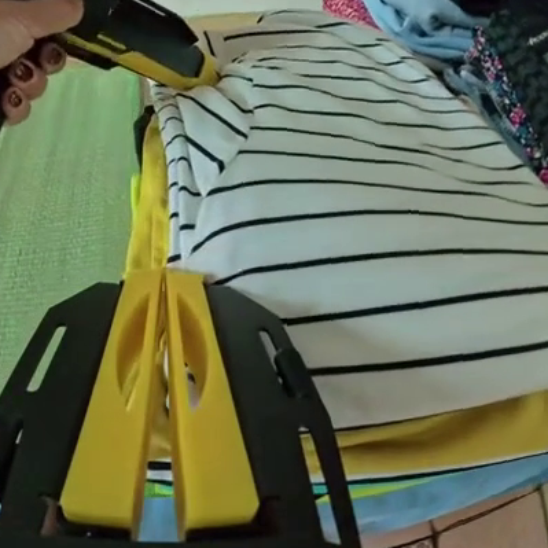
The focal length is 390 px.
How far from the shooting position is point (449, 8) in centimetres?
84.6

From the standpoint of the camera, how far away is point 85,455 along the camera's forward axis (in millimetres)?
60

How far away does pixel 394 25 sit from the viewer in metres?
0.978

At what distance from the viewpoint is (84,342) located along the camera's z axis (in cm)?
8.2

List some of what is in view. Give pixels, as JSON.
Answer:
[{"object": "shirt", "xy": [403, 206]}, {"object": "yellow cloth", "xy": [458, 426]}]

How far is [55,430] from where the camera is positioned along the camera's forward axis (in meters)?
0.062

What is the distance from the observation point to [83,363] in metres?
0.077
